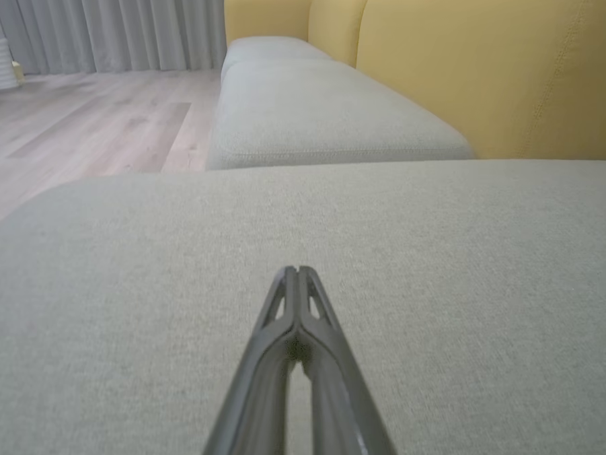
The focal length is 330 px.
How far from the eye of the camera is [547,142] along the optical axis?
645 mm

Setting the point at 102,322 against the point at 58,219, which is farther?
the point at 58,219

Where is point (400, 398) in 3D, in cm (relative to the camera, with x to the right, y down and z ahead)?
(5.8, 10.2, 18.9)

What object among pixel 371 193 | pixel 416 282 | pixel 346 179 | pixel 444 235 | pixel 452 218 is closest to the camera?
pixel 416 282

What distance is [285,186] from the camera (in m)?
0.407

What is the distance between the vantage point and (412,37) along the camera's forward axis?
3.396ft

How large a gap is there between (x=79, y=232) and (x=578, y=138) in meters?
0.840

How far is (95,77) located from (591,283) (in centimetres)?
377.1

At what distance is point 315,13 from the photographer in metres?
2.303

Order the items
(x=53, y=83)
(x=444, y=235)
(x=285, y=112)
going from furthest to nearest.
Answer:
(x=53, y=83), (x=285, y=112), (x=444, y=235)

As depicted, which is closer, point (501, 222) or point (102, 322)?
point (102, 322)

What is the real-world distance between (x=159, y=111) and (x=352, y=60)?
1.222 m

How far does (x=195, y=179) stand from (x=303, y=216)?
0.181 meters

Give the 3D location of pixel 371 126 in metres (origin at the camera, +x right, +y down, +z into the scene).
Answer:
(0.141, -0.208, 0.694)

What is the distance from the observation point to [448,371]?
20.4 cm

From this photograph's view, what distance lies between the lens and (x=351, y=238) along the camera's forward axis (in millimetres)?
307

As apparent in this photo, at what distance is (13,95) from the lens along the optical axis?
2.421 m

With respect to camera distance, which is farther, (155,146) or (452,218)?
(155,146)

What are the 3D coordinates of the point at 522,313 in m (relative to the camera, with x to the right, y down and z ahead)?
(0.162, 0.064, 0.240)

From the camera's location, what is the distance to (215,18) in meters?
3.236

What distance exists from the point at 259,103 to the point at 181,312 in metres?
0.670

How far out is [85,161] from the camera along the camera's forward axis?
1.410m

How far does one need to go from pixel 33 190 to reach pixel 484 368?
1.493 m
